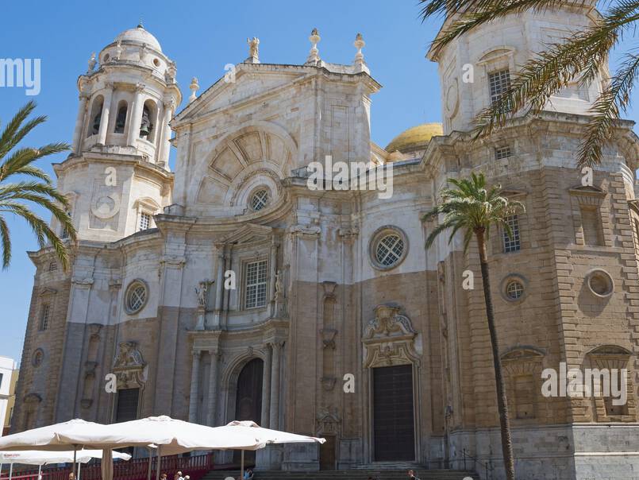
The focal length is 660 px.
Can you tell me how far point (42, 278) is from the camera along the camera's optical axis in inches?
1713

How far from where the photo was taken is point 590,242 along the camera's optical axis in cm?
2535

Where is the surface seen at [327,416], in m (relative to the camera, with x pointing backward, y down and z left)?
(-29.79, 7.84, -0.38)

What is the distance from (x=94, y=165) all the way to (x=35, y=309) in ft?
32.5

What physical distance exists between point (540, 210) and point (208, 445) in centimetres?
1627

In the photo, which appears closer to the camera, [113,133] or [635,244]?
[635,244]

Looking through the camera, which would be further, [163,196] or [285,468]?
[163,196]

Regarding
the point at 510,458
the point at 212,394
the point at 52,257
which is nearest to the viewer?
the point at 510,458

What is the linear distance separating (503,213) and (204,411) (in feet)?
65.8

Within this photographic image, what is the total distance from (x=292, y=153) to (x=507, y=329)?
16305mm

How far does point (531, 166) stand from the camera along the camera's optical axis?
26.2m

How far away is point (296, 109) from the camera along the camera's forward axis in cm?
3643

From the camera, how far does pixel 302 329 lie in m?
31.2

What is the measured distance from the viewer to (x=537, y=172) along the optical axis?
25.9 metres

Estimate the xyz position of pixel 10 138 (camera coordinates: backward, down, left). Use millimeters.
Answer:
(-20371, -3093, 9369)

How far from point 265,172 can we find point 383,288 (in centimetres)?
1183

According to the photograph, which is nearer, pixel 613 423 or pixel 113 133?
pixel 613 423

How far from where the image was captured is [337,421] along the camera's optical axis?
29.8 metres

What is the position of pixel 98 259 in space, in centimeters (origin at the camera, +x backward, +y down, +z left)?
(-4196, 118, 1377)

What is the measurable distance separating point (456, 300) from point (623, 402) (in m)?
7.14

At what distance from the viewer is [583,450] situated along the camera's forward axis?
2250cm

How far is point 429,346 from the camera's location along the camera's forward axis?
29138 mm

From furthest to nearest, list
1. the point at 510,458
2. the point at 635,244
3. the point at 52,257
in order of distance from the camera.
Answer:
1. the point at 52,257
2. the point at 635,244
3. the point at 510,458
